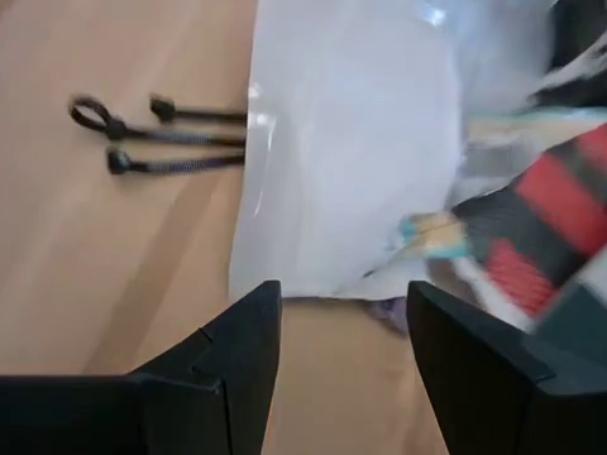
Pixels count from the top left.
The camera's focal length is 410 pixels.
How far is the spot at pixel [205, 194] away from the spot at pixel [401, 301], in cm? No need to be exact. The spot at pixel [205, 194] and the spot at pixel [401, 301] are 9 centimeters apart.
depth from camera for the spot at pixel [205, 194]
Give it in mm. In this image, the depth of the spot at pixel [205, 194] is roughly 159 millimeters.
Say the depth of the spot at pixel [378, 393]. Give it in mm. The spot at pixel [378, 393] sits 143 millimeters from the camera.
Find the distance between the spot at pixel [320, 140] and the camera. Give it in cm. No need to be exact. The spot at pixel [320, 140] appears at a camera distance of 18 centimeters.
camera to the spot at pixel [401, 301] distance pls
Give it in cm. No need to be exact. In this image, the depth of the spot at pixel [401, 301] is roughly 9 centimeters.
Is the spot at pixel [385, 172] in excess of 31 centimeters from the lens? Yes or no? No
